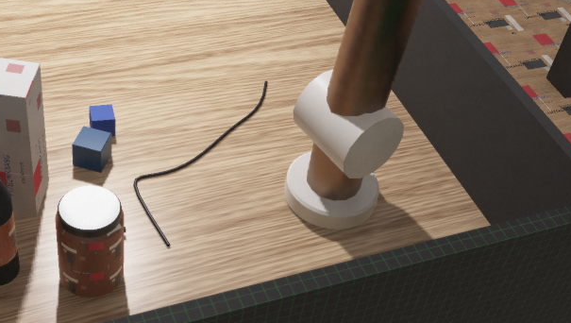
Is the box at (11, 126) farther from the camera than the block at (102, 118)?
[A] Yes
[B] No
B

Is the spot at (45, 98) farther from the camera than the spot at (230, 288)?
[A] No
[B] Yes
B

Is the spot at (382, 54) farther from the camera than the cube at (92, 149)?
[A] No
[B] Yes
A

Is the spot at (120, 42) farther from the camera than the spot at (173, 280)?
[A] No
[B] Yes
B

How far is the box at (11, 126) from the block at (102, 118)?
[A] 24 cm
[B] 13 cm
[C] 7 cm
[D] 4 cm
A

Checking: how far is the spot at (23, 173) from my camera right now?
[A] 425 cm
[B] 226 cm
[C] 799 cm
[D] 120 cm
D

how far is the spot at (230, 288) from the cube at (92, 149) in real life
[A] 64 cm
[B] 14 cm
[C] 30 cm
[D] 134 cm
C

